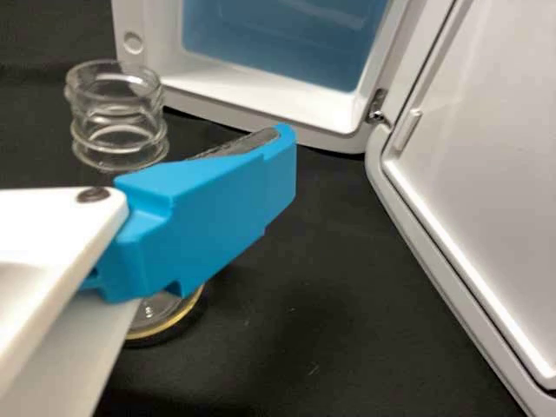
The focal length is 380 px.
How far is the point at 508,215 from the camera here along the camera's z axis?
0.226m

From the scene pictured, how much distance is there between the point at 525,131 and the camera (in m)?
0.215

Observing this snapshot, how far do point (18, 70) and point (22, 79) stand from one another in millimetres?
20

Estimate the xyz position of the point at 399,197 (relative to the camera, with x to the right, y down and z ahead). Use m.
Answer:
(0.102, -0.009, 0.312)

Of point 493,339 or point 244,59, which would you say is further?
point 244,59

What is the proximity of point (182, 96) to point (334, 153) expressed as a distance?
162mm

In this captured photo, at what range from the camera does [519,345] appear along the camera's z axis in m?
0.216

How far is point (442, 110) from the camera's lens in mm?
274

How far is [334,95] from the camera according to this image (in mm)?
415

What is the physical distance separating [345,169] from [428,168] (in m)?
0.094

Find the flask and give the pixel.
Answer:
(115, 113)

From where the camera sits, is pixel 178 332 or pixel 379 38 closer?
pixel 178 332

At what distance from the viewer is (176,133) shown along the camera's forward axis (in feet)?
1.198

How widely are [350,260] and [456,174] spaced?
0.313ft

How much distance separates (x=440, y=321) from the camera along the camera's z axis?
26.1 cm

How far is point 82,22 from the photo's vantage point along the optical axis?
1.669 ft

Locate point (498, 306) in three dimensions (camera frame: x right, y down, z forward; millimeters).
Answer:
(135, 59, 232)

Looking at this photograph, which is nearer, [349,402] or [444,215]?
[349,402]
